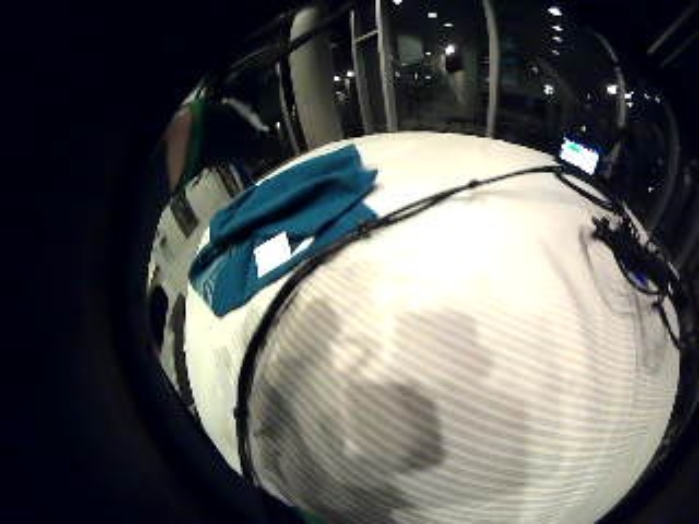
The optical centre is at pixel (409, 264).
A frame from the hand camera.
[request] What distance is there between the surface at (x=433, y=363) and the surface at (x=494, y=271)? (Unit: cm) Roughly is fine.
[reply] 8
[request] Is it the surface at (x=317, y=219) or the surface at (x=409, y=354) that's farther from the camera?
[reply] surface at (x=317, y=219)
[request] Using depth, how far is the surface at (x=461, y=223) from the surface at (x=527, y=359)? (Unit: cm) Roughly is fine.
[reply] 13
[request] The surface at (x=433, y=363) is how far from the camera? (Unit: cm) Roughly is fine.
[reply] 9
[request] Need depth of the surface at (x=527, y=359) from the camera. (Unit: cm) Roughly is fine.
[reply] 8
[request] between the surface at (x=461, y=223) and the surface at (x=464, y=383) which is further from camera
[reply] surface at (x=461, y=223)
